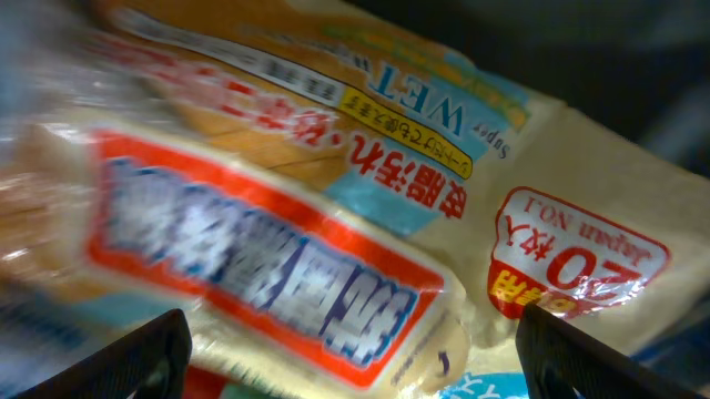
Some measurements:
* **depth reading for the surface at column 66, row 360 (cm):** 13
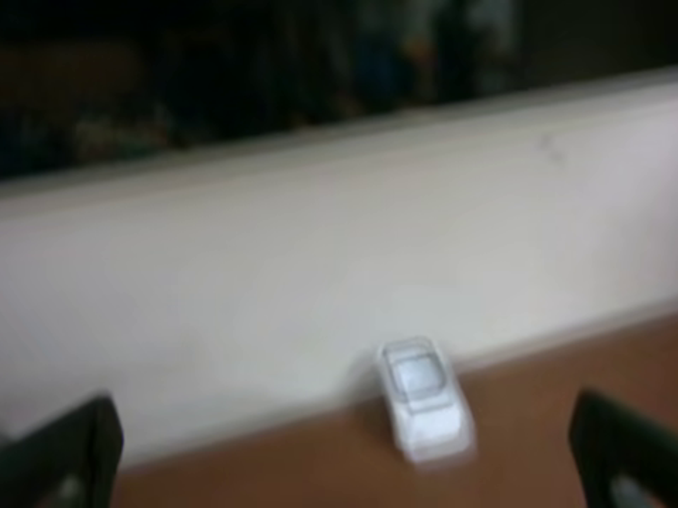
* **depth reading for the surface at column 260, row 316 (cm):** 63
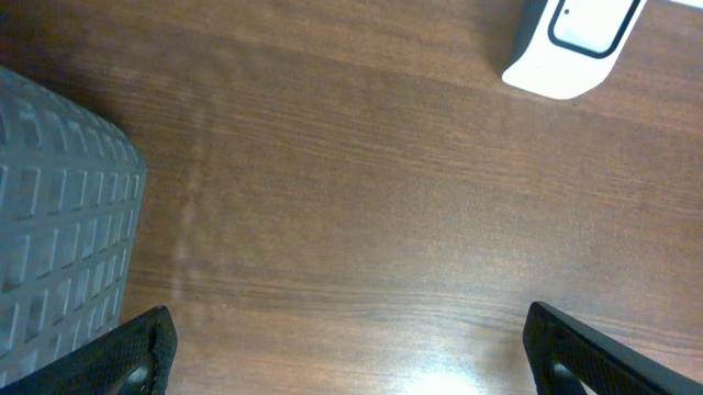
* **depth reading for the surface at column 545, row 374 (cm):** 9
